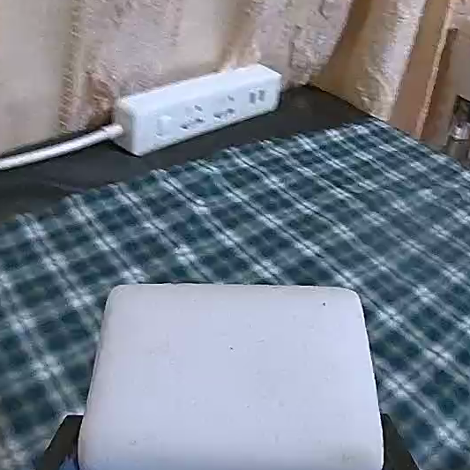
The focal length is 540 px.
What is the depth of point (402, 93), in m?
0.64
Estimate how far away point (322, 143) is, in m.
0.50
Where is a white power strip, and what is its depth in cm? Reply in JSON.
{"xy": [166, 115], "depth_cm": 45.0}
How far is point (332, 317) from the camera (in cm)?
11.9
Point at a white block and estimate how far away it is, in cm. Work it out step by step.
Location: (239, 398)
Endpoints: (90, 392), (376, 403)
Apparent span = sqrt((376 - 90)**2 + (403 - 392)**2) = 286 px
Actual span ~ 5.8 cm
Depth = focal length * actual span / apparent span = 540 * 5.8 / 286 = 11.0 cm
